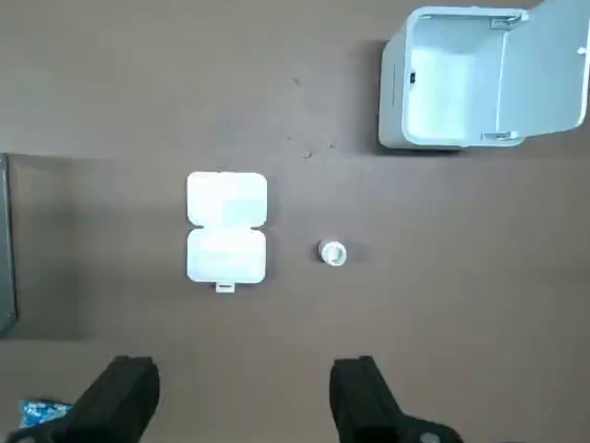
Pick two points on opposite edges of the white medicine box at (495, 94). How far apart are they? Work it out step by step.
Physical span ≈ 15.6 cm
Endpoints: (480, 7), (505, 145)
Span in pixels = sqrt((505 - 480)^2 + (145 - 7)^2) = 140 px
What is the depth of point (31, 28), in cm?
54.2
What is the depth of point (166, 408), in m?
0.630
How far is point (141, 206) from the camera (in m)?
0.583
